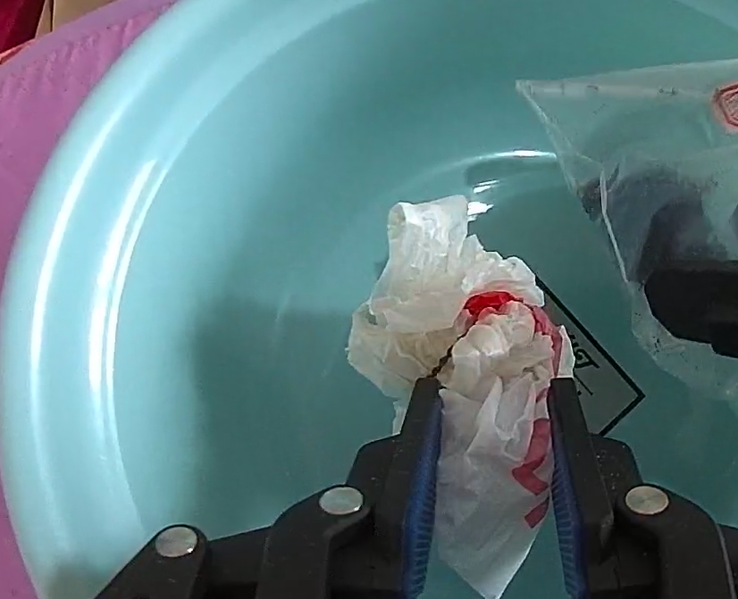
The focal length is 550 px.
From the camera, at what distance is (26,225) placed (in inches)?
4.46

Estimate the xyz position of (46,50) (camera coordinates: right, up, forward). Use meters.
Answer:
(-0.203, 0.139, 0.265)

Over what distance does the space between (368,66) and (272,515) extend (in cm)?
14.1

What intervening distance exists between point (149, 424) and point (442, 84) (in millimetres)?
141

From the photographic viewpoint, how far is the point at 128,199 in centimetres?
13.2

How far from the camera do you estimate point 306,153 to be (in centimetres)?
17.2

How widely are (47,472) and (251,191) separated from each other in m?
0.10

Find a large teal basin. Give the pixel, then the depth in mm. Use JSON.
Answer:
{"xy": [163, 138], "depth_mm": 137}

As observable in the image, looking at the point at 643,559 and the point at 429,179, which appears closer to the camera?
the point at 643,559

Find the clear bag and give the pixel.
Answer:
[690,174]

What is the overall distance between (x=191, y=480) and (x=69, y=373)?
1.64 inches

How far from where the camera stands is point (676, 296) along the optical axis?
0.10 meters

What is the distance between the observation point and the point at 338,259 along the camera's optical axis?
187mm

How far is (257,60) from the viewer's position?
0.489ft

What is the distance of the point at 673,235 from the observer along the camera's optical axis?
11.1 cm

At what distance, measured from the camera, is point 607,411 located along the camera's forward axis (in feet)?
0.55

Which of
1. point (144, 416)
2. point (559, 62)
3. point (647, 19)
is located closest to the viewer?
point (144, 416)

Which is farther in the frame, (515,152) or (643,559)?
(515,152)

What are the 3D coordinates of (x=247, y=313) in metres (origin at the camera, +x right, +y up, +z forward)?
(-0.038, -0.005, 0.170)
